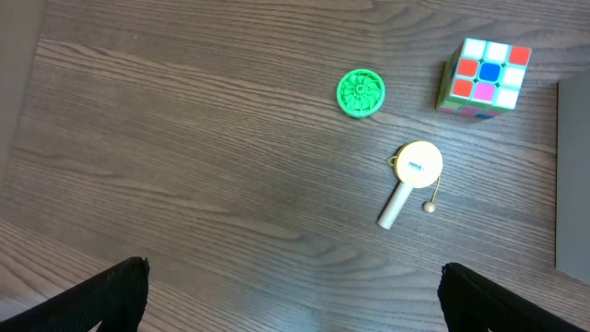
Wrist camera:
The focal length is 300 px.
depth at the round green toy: 32.2 centimeters
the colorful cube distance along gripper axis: 20.5 centimeters
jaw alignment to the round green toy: right: 7.0 centimeters, then up: 0.0 centimeters
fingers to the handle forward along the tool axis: 19.9 centimeters
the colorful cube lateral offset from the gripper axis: right: 17.1 centimeters
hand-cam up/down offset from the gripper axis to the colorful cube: up: 2.6 centimeters
